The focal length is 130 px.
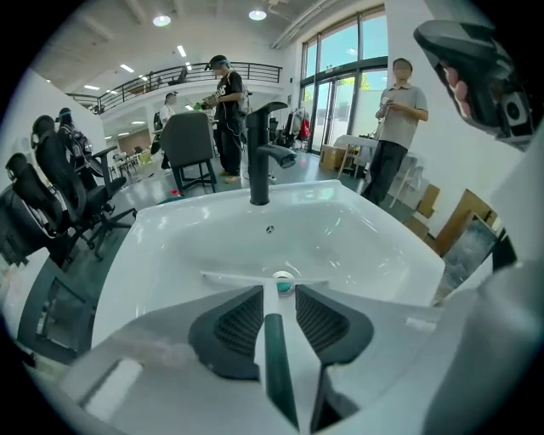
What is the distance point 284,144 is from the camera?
430.1cm

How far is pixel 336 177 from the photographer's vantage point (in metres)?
1.985

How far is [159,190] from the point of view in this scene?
4.611ft

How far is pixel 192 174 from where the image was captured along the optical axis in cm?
178.6

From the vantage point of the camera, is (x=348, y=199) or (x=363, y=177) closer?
(x=348, y=199)

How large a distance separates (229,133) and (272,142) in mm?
3525

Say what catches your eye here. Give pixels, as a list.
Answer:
- sink (358, 247)

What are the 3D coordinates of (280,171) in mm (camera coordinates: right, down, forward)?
(89, -824, 2055)

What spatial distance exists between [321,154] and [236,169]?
1.884 metres

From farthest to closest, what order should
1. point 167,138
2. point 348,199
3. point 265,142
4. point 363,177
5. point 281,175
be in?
point 363,177 > point 281,175 > point 167,138 > point 348,199 > point 265,142

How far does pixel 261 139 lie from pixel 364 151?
7.362ft

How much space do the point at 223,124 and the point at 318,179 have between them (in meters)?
1.469

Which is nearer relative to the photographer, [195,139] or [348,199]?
[348,199]

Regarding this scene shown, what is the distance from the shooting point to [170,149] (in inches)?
28.05

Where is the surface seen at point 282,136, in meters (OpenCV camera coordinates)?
(0.287, -3.087, 4.189)

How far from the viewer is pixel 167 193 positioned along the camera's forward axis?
1.323 meters

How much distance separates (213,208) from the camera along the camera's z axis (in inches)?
10.10

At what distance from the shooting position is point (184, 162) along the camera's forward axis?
850 mm
